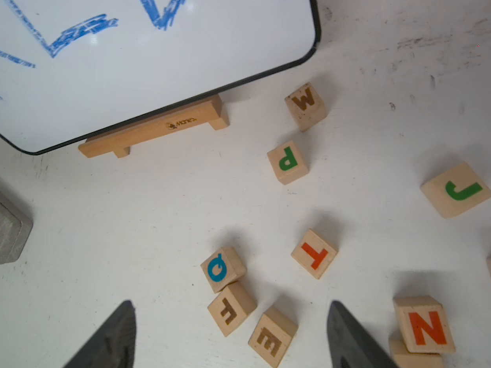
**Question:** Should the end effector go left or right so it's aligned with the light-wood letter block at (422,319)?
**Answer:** right

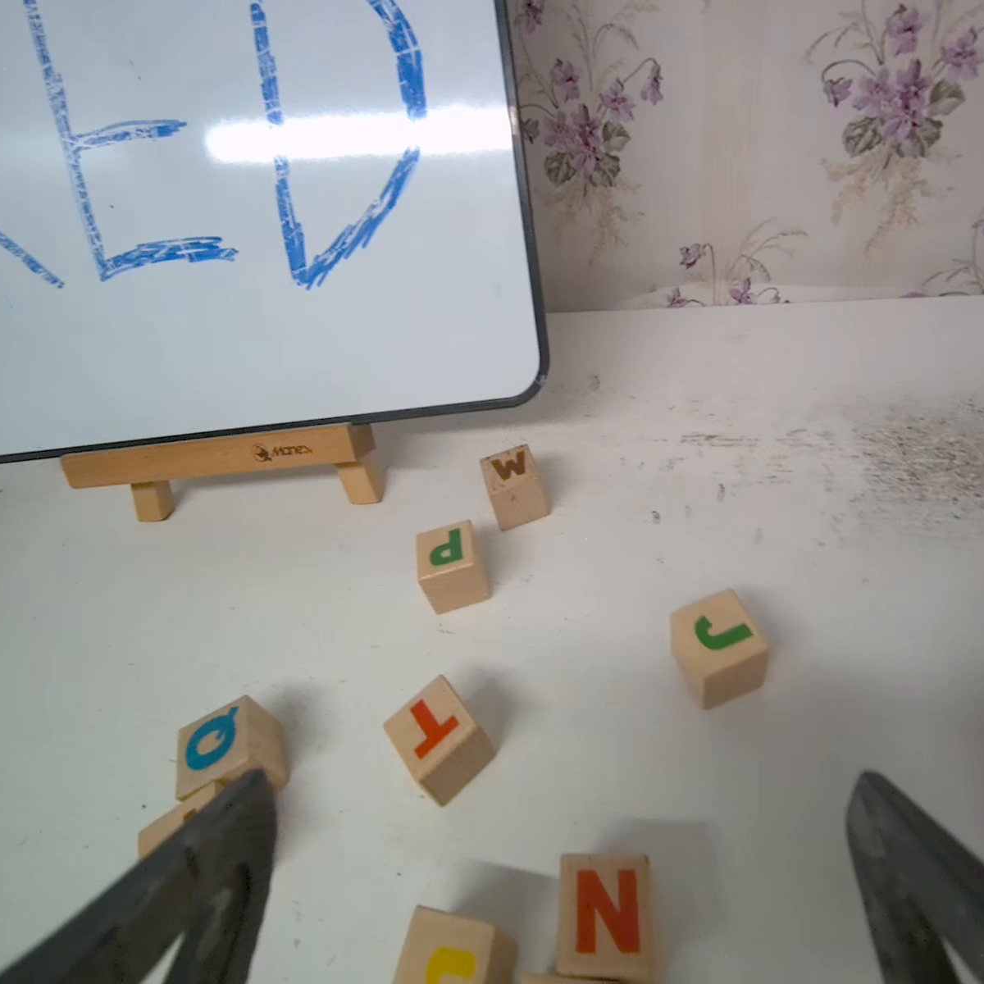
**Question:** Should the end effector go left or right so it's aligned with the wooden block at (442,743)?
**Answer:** left

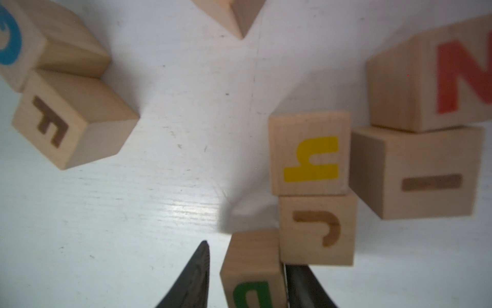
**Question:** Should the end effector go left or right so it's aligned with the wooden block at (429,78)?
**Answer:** right

